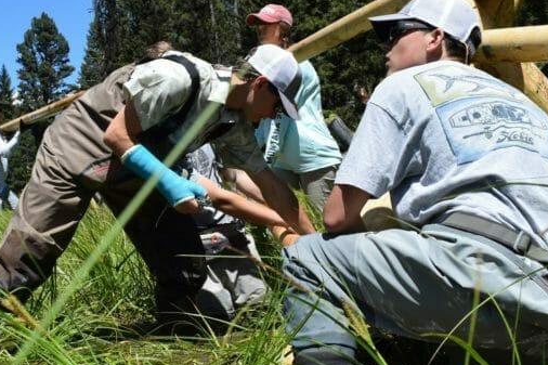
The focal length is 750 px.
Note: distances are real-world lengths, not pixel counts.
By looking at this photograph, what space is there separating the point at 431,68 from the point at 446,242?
23.9 inches

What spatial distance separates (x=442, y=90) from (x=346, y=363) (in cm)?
90

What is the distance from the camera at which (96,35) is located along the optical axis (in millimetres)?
51583

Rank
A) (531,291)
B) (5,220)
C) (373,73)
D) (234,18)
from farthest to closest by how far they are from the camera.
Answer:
(234,18) → (373,73) → (5,220) → (531,291)

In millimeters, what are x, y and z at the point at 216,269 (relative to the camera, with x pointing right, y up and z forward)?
(-334, -496, 4290)

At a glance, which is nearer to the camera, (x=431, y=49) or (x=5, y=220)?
(x=431, y=49)

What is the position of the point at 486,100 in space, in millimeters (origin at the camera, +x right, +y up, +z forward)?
(643, 250, 2384)

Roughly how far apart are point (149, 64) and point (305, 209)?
78.8 inches

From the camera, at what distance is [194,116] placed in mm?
3217

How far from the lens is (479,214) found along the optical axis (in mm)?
2222

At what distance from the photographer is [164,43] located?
353cm

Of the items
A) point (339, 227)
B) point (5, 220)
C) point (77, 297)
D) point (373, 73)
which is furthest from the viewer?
point (373, 73)

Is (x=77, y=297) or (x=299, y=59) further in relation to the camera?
(x=299, y=59)

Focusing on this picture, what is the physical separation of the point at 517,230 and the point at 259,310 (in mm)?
1617

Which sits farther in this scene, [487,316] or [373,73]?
[373,73]

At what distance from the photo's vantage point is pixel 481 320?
7.28ft

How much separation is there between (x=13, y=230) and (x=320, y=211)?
199 cm

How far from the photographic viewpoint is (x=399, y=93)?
245cm

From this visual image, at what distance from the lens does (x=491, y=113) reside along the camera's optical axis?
92.4 inches

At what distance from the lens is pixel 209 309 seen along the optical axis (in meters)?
3.85

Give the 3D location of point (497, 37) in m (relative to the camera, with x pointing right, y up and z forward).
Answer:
(0.77, 0.51, 2.74)

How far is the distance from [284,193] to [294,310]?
4.65 feet

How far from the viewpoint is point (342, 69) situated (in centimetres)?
3795
